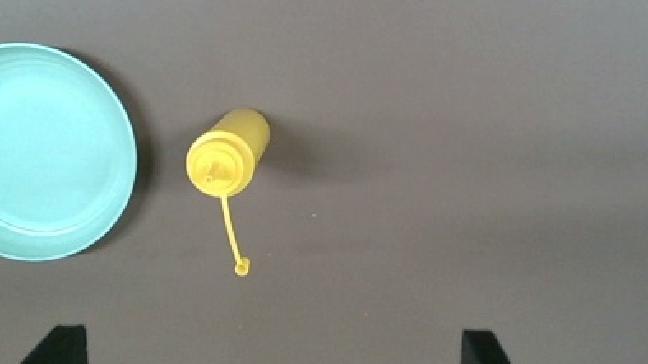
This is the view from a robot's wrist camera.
Question: How far forward until the jaws are level with the yellow bottle? Give it in mm.
Answer: 272 millimetres in the pointing direction.

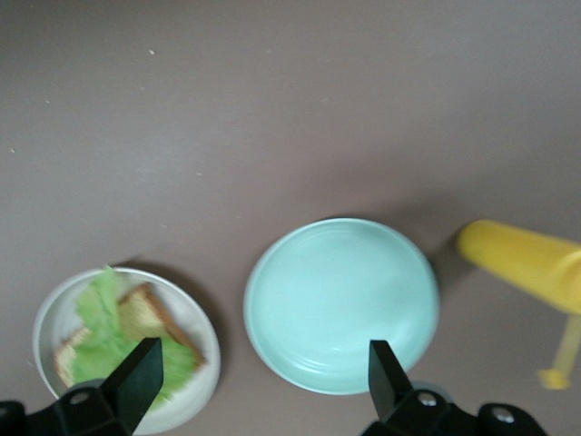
Question: How far forward until the jaws are level with the mint-green plate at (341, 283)? Give it in mm.
Answer: 216 millimetres in the pointing direction.

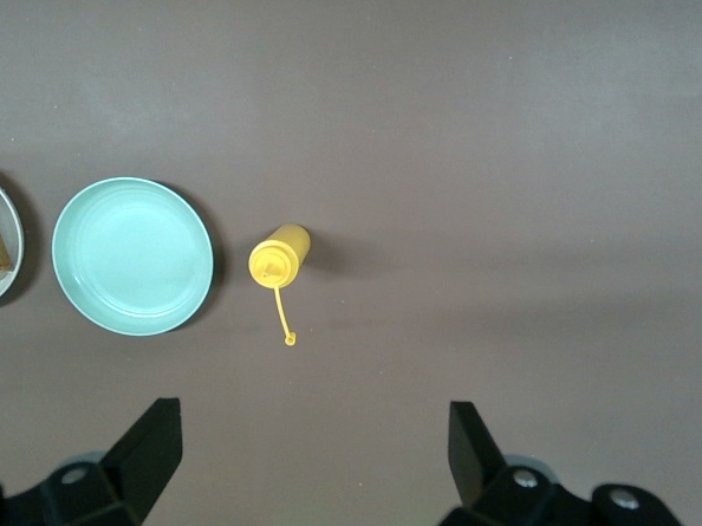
Question: How far forward until the jaws are level with the yellow bottle? Give it in mm.
Answer: 263 millimetres in the pointing direction.

